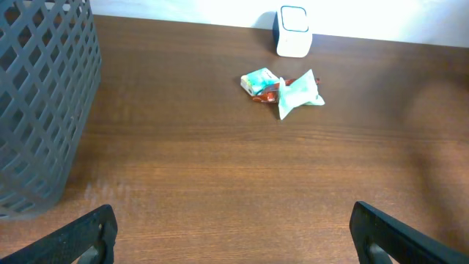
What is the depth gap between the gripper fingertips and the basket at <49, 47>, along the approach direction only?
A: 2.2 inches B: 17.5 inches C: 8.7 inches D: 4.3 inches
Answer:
C
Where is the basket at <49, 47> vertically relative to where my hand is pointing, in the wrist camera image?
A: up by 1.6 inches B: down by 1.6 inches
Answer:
A
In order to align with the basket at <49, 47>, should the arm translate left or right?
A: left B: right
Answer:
A
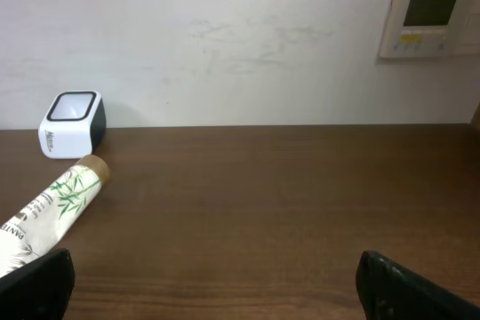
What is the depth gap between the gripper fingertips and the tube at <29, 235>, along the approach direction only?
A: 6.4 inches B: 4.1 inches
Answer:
A
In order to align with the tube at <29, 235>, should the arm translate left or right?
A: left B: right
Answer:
A
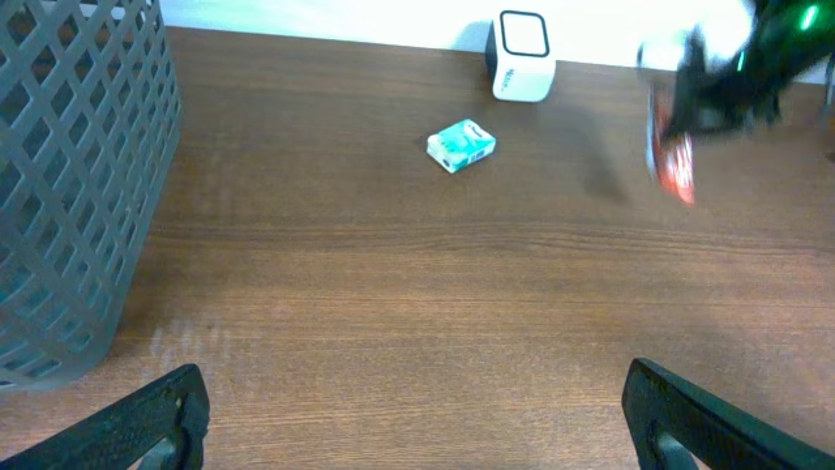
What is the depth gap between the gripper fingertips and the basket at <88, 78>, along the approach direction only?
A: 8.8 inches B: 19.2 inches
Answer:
A
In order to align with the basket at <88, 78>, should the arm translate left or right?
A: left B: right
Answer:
A
